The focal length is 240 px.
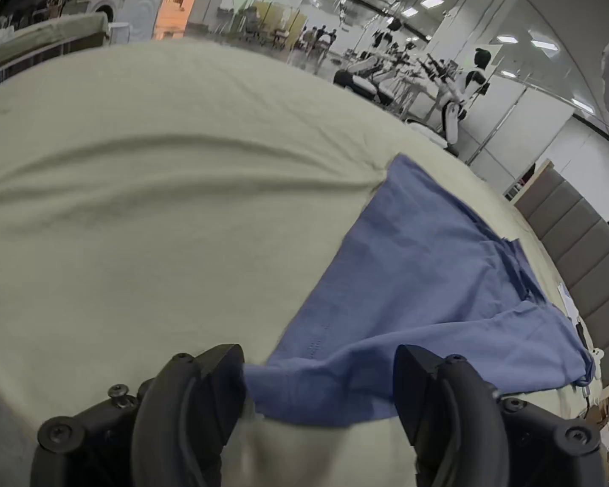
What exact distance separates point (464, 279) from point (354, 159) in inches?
8.71

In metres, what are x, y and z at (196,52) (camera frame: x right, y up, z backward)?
(-0.337, 0.574, -0.534)

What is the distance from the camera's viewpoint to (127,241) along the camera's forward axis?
127mm

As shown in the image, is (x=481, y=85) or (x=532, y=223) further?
(x=481, y=85)

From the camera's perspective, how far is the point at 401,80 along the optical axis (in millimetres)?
3653

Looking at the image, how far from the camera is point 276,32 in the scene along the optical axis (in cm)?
503.0

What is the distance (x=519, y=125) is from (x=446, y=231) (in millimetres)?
3438

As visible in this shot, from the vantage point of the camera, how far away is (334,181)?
0.850 feet

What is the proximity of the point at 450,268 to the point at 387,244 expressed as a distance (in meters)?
0.086

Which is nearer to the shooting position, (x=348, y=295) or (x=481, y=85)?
(x=348, y=295)

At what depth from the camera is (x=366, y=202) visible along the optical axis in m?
0.256

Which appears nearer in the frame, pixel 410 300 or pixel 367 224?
pixel 410 300

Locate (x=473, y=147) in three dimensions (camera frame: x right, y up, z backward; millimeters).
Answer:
(2554, 1486, -2890)

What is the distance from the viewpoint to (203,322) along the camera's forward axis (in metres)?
0.118

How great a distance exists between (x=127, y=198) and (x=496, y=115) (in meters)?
4.188

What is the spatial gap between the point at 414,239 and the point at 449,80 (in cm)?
251.7

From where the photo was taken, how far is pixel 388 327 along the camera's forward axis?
15.7 cm

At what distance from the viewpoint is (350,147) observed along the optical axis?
363 millimetres

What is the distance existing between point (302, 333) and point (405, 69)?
17.405ft

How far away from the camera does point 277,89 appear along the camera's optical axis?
463 millimetres

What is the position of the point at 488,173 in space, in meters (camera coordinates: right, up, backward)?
(2.444, 0.951, -2.509)

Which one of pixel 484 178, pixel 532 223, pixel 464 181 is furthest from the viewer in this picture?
pixel 484 178

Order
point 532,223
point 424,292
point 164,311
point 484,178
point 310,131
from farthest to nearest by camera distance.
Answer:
point 484,178, point 532,223, point 310,131, point 424,292, point 164,311
